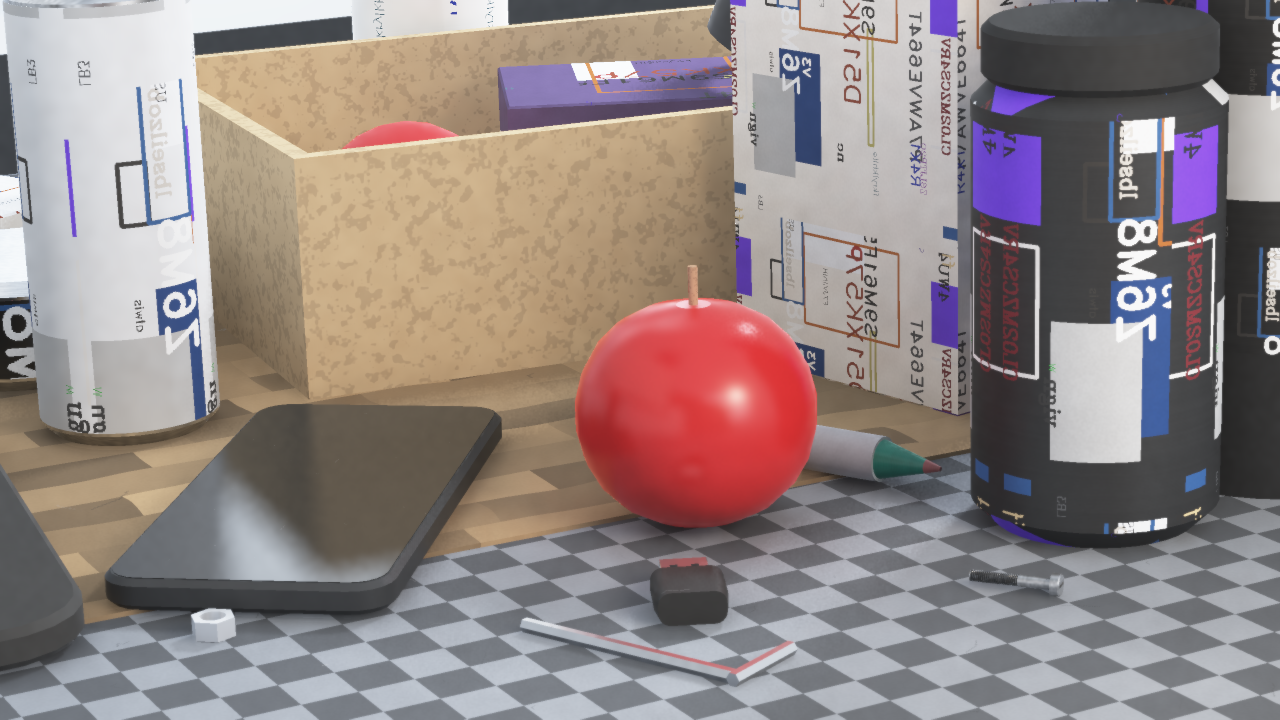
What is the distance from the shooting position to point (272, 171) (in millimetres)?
894

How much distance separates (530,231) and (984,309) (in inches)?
8.16

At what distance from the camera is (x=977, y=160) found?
2.411ft

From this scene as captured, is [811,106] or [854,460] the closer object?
[854,460]

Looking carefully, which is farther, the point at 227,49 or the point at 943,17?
the point at 227,49

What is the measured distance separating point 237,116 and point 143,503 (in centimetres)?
18.4

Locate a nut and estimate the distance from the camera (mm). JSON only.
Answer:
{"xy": [213, 625], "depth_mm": 696}

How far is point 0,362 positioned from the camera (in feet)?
2.96

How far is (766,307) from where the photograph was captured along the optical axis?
90.8 cm

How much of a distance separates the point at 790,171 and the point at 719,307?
142mm

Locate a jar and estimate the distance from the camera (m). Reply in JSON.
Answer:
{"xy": [1097, 272], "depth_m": 0.717}

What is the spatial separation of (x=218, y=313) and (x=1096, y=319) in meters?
0.36

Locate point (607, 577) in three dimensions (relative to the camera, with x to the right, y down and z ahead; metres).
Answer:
(-0.008, 0.055, 0.733)

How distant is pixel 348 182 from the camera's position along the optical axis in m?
0.88

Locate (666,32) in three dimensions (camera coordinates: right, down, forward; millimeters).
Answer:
(10, -126, 1121)

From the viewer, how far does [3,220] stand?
40.27 inches

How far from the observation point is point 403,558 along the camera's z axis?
72.5 cm

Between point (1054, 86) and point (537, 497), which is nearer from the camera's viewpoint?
point (1054, 86)

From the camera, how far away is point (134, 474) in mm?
823
